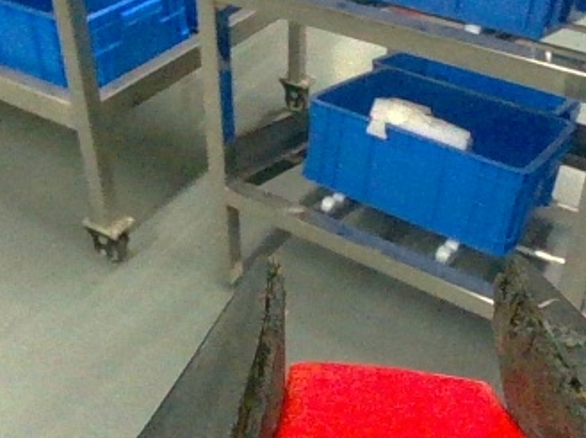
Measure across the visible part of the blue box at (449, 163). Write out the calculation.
Actual size ≈ 43.8 cm
Endpoints: (310, 122), (544, 192)
Size in pixels = √((544 - 310)² + (192 - 122)²) = 244 px
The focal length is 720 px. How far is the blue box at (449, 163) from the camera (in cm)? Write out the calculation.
Distance = focal length · actual size / size in pixels = 720 · 43.8 / 244 = 129.2 cm
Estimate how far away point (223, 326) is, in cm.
8.0
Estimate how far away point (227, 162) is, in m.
1.339
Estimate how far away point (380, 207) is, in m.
1.315
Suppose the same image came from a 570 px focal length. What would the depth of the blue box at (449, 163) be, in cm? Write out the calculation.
Distance = focal length · actual size / size in pixels = 570 · 43.8 / 244 = 102.3 cm
